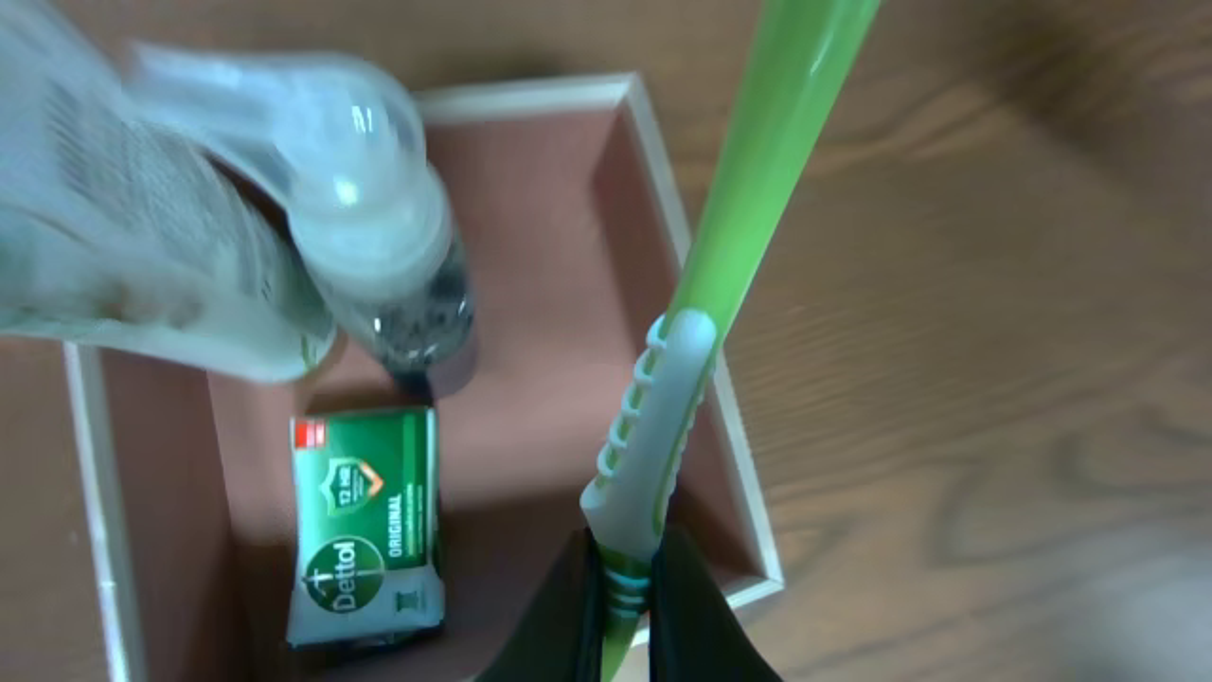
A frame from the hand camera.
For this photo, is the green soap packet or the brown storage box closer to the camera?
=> the green soap packet
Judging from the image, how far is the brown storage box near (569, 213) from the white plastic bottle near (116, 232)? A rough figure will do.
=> approximately 0.21 meters
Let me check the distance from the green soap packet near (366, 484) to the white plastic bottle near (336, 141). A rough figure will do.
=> approximately 0.15 meters
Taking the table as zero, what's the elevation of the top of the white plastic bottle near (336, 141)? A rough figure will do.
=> approximately 0.17 meters
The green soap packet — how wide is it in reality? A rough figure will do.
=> approximately 0.05 meters
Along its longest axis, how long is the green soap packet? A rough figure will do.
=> approximately 0.08 meters
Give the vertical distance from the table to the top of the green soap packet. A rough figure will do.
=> approximately 0.03 meters
